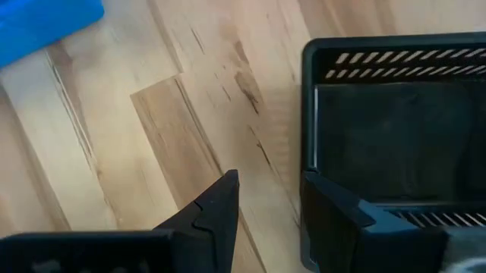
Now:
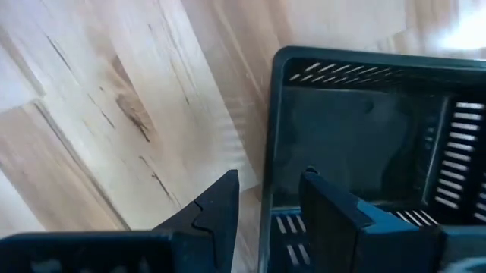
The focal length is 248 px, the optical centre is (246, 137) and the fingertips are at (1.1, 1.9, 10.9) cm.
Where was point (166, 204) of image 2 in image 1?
[267, 172]
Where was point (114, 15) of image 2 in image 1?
[240, 8]
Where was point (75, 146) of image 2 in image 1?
[199, 115]
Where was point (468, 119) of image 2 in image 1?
out of view
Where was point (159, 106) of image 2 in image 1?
[269, 81]
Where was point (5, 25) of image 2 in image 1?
[162, 16]
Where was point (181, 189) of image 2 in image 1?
[281, 161]
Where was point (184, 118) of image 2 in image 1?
[289, 93]
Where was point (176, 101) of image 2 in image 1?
[283, 77]
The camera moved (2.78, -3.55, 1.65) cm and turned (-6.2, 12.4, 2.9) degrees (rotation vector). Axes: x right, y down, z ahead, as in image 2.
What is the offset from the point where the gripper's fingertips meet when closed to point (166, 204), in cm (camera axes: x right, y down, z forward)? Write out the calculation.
Same point in image 1: (267, 172)
Lens distortion: small
With the camera's turn undone = (267, 172) rotated by (6.2, -12.4, -2.9) degrees = (214, 145)
Shift in y = 145 − 204 = -59 px
Pixels from centre = 145 − 137 = 8 px
Depth = (focal length × move down − pixels from centre × move ahead) / shift = (248 × (-3.55) − 8 × 1.65) / (-59) = (-880.4 − 13.2) / (-59) = -893.6 / (-59) = 15.1 cm
Right of the camera = (x − centre x) × depth / focal length = (166 − 246) × 15.1 / 248 = -4.9 cm
Down from the camera = (y − centre y) × depth / focal length = (204 − 137) × 15.1 / 248 = 4.1 cm
Offset = (right, down, depth) − fingertips = (-4.9, 4.1, 15.1) − (1.1, 1.9, 10.9) = (-6.0, 2.2, 4.2) cm
If I closed now, would that point be between the fingertips? no
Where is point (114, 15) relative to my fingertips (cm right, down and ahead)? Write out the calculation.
Same point in image 1: (240, 8)
Lens distortion: small
With the camera's turn undone = (240, 8) rotated by (6.2, -12.4, -2.9) degrees = (175, -32)
Shift in x = 175 − 114 = 61 px
Pixels from centre = 175 − 246 = -71 px
Depth = (focal length × move right − pixels from centre × move ahead) / shift = (248 × 2.78 − (-71) × 1.65) / 61 = (689.44 − (-117.15)) / 61 = 806.59 / 61 = 13.2 cm
Right of the camera ≈ -7.2 cm
Down from the camera ≈ -6.6 cm
Offset = (right, down, depth) − fingertips = (-7.2, -6.6, 13.2) − (1.1, 1.9, 10.9) = (-8.3, -8.5, 2.3) cm
If I closed now, would that point be between the fingertips? no
